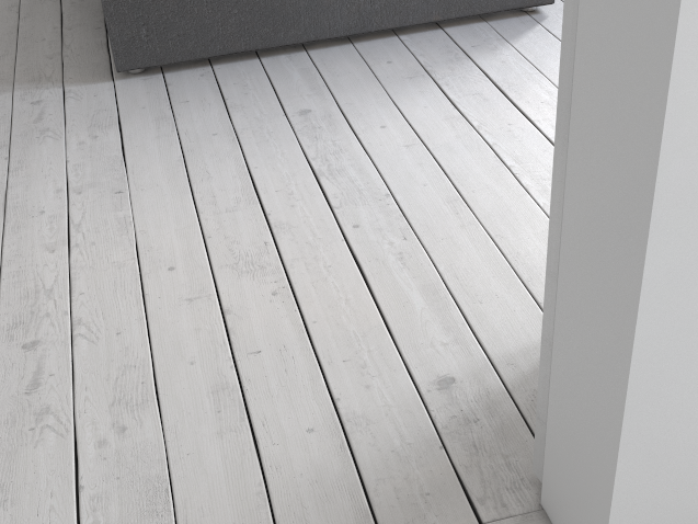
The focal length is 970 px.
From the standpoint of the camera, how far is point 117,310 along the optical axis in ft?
7.53

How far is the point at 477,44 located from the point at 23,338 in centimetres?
200

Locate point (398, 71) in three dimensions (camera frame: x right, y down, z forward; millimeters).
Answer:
(169, -653, 3361)

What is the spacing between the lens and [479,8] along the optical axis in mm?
3625

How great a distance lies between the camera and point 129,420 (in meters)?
1.98

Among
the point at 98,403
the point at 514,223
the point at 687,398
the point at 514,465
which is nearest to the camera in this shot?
the point at 687,398

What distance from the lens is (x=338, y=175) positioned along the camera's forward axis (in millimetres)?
2772

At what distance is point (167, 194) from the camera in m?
2.75

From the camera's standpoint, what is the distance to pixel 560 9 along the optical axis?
3.74m

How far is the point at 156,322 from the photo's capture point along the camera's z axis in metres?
2.25

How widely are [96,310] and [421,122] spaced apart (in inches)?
48.2

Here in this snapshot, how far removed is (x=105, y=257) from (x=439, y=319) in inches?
35.3

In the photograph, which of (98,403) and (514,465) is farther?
(98,403)

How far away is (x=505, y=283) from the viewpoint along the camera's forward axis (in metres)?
2.29

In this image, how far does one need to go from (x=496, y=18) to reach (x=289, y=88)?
93 centimetres

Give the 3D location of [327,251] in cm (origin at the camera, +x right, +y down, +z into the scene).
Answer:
(-6, -3, 245)

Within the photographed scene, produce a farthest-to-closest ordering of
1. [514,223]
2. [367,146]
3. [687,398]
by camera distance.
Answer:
[367,146] > [514,223] > [687,398]

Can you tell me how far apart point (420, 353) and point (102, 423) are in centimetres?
68

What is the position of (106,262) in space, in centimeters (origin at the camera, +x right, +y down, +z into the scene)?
(-62, 0, 247)

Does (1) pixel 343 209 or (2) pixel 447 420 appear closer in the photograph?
(2) pixel 447 420

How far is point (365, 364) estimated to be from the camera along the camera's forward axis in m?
2.08

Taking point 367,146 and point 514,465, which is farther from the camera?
point 367,146

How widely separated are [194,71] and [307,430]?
1906 millimetres
